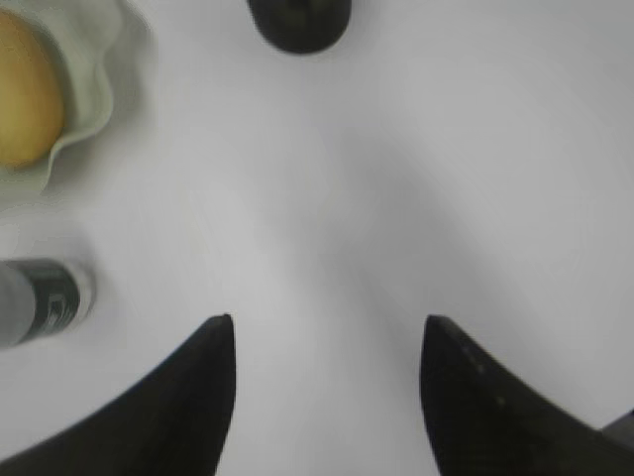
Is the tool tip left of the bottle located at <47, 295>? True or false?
false
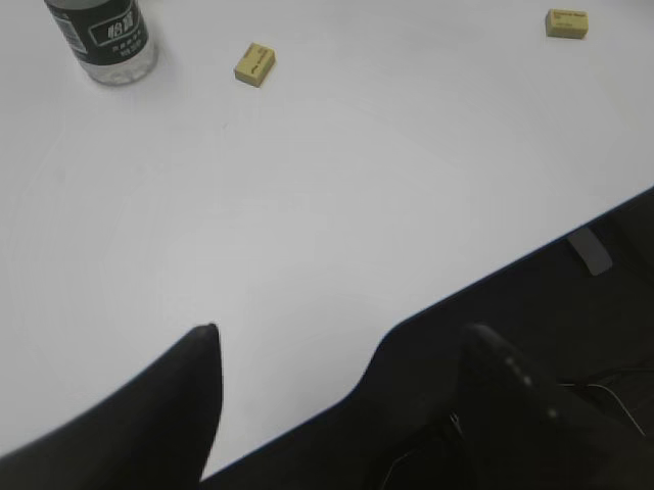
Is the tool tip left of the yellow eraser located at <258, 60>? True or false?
false
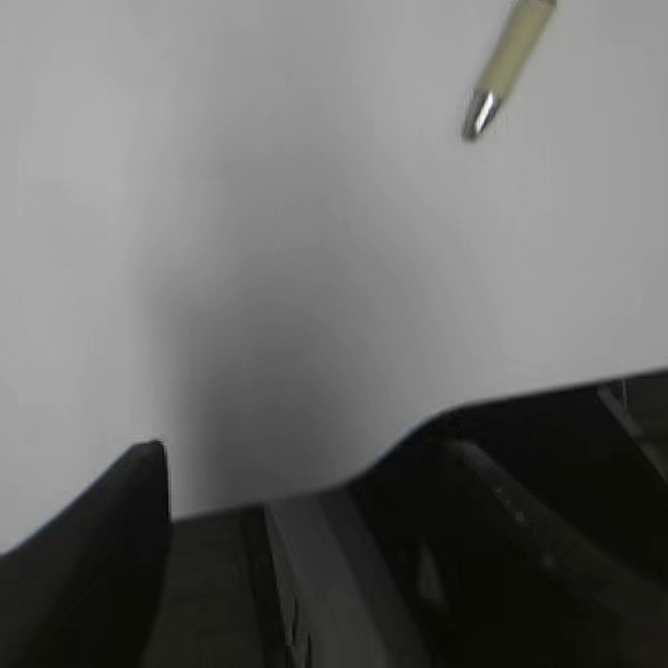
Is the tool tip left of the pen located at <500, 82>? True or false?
true
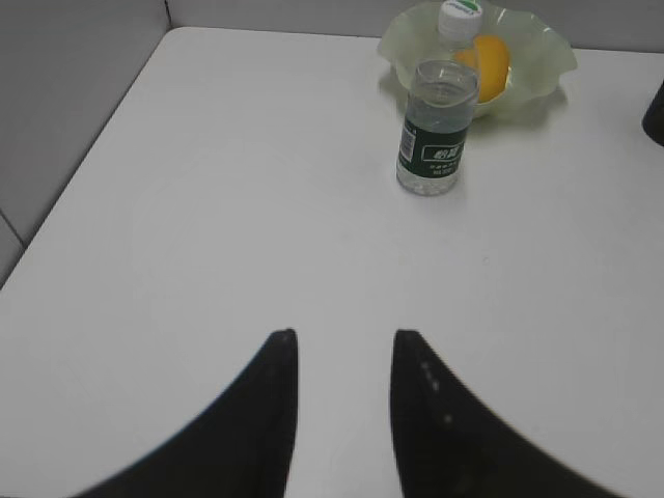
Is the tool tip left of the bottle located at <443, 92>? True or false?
true
